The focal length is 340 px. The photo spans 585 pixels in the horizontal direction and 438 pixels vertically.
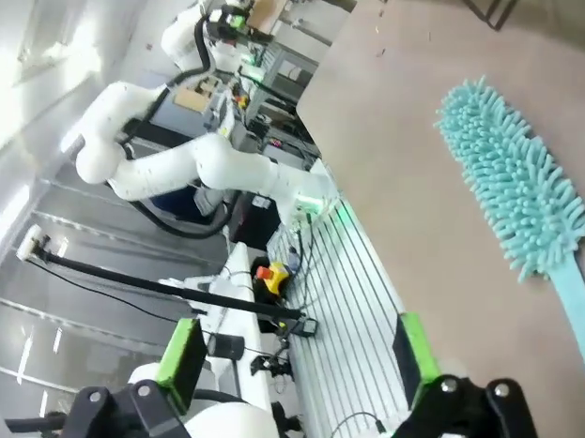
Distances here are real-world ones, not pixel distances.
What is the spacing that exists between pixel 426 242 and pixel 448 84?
268 millimetres

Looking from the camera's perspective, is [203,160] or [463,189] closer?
[463,189]

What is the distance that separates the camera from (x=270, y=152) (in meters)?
2.721

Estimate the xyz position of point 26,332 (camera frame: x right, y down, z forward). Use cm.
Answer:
(-236.6, 99.0, 223.2)

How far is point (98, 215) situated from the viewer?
3525 millimetres

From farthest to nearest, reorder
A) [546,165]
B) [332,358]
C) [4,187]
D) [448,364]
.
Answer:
[4,187], [332,358], [448,364], [546,165]

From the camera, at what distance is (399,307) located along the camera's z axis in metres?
0.629

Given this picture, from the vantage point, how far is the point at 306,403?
78.4 cm

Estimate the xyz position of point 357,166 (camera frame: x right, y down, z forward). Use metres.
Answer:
(0.131, -0.107, 0.673)

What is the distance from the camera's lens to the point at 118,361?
264.2cm

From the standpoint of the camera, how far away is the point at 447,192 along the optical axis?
44.9 centimetres

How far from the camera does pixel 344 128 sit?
759 mm

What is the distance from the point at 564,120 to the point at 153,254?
4.027m

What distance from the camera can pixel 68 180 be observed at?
140.46 inches

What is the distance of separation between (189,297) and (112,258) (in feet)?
10.746

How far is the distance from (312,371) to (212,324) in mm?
567

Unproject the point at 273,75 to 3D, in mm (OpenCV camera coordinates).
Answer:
(-127, -982, 2179)

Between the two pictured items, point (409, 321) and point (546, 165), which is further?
point (546, 165)

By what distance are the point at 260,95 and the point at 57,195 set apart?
281.2cm

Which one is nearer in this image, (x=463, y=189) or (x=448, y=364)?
(x=448, y=364)

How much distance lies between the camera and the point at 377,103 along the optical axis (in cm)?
67.0

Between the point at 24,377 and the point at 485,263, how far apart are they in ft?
10.549

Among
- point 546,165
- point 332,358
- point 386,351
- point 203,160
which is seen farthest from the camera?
point 203,160
